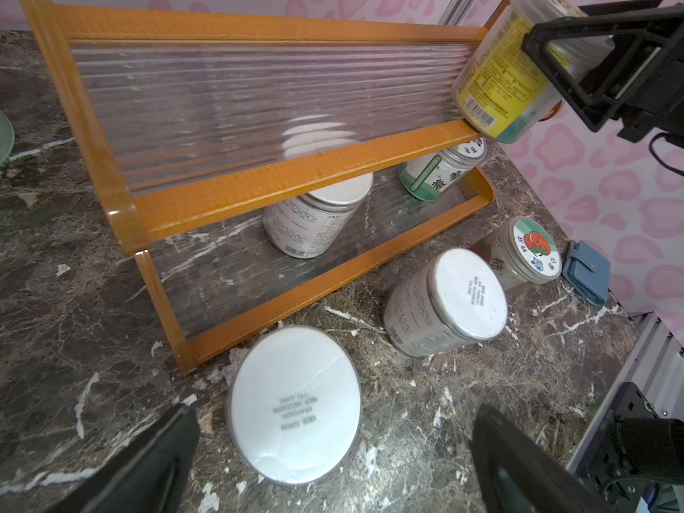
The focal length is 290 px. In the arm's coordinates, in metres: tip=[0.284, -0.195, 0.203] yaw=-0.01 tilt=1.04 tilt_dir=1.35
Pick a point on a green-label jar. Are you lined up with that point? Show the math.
Green-label jar: at (433, 175)
Going straight down, the gripper lands at: (280, 426)
Offset right in the picture ~ 0.189 m
Offset up in the picture ~ 0.283 m
Picture right, in the arm's axes = (cos(yaw), sin(yaw)) = (cos(-0.01), sin(-0.01)) = (1.000, -0.010)
Picture up, in the arm's axes = (-sin(yaw), cos(yaw)) = (0.010, 1.000)
Move = offset right * picture right + offset up * picture up = 0.189 * (1.000, -0.010) + 0.283 * (0.010, 1.000) = (0.192, 0.281) m
Goal = tip + move = (0.284, -0.195) + (0.192, 0.281) = (0.476, 0.086) m
Length of the move = sqrt(0.192**2 + 0.281**2) = 0.340 m
Lined up (within 0.02 m)? 0.340 >= 0.02, so no
